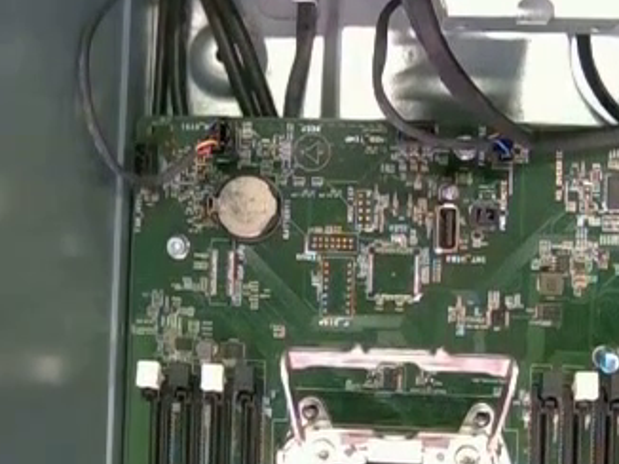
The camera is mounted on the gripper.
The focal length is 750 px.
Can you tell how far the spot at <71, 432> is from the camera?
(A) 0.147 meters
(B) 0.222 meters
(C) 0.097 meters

(B)

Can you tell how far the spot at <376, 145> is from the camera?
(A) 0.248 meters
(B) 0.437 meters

(A)

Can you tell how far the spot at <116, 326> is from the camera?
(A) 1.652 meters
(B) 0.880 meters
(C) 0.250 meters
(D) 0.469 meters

(C)

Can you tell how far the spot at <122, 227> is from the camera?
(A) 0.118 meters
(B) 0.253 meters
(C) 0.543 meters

(B)

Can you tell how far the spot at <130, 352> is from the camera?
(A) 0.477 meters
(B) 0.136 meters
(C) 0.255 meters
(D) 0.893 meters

(C)

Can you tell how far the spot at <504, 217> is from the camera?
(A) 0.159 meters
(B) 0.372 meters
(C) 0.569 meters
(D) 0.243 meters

(D)

